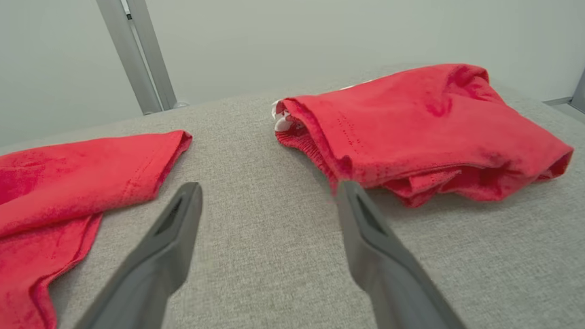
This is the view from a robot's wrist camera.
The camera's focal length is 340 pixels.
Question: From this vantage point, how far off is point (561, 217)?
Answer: 20.9 cm

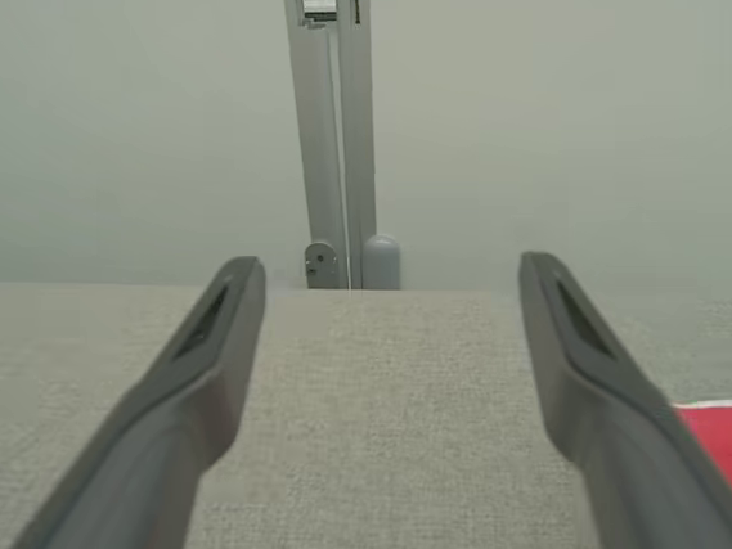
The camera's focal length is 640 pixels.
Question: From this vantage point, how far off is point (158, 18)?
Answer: 57.1 cm

